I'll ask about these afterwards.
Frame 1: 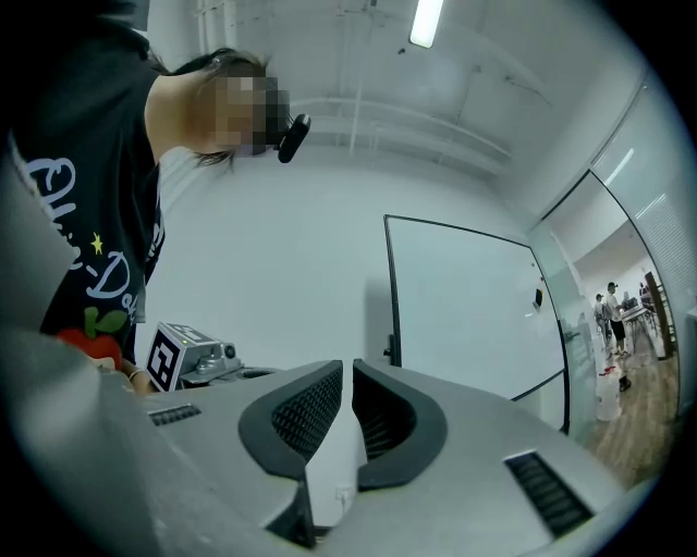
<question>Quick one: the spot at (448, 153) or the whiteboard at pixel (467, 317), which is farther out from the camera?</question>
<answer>The spot at (448, 153)</answer>
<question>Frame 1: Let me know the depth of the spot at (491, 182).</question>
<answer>1945mm</answer>
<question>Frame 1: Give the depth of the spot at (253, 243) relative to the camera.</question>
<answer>982mm</answer>
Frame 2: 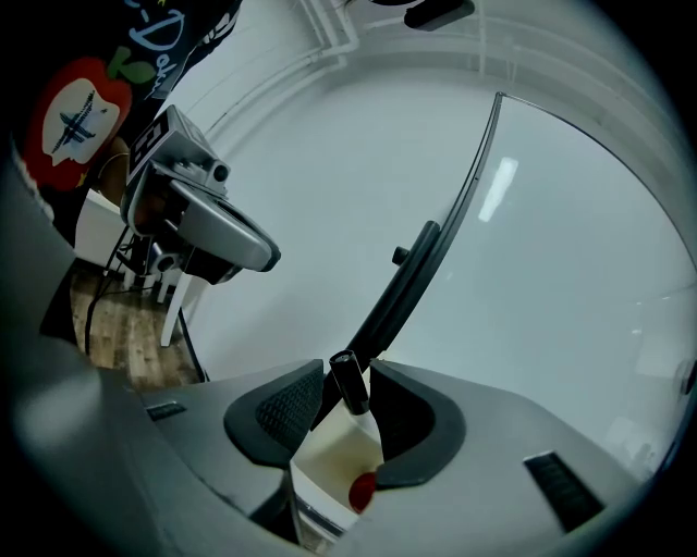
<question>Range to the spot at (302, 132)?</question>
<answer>991mm</answer>
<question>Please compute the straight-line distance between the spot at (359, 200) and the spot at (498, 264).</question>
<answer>563mm</answer>
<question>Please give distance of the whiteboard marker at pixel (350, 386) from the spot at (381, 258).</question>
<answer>475mm</answer>
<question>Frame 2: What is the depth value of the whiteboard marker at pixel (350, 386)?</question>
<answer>96mm</answer>
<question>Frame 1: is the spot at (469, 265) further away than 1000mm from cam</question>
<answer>No</answer>
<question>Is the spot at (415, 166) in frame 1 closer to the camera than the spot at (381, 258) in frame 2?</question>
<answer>No</answer>
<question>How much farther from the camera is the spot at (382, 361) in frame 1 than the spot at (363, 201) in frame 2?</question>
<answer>135mm</answer>
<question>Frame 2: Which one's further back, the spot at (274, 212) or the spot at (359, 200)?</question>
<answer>The spot at (274, 212)</answer>
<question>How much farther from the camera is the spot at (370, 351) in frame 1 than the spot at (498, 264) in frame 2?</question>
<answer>597mm</answer>
